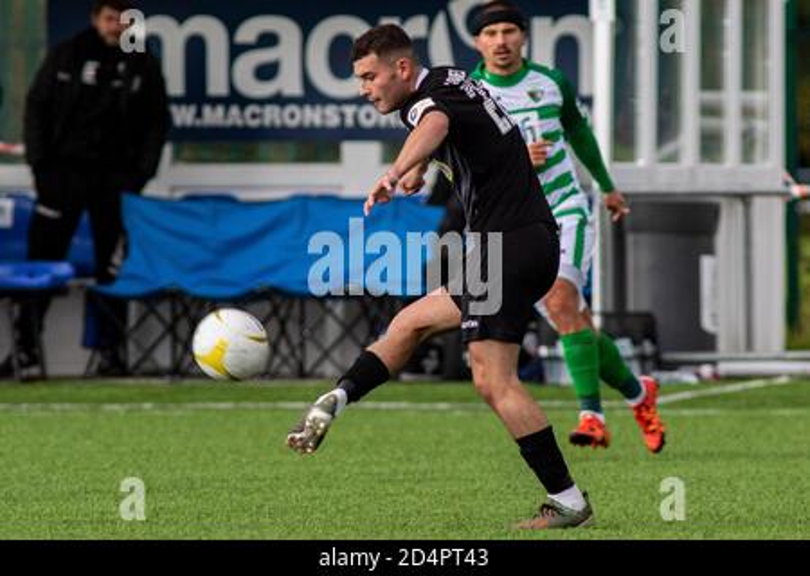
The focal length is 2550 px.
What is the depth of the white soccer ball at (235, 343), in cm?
962.5
